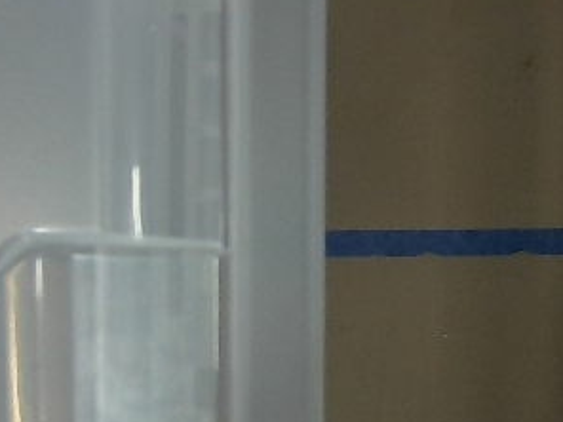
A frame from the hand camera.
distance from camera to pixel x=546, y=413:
32.7 centimeters
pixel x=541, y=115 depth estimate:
31.7 centimeters
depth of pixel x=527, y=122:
31.8 centimeters
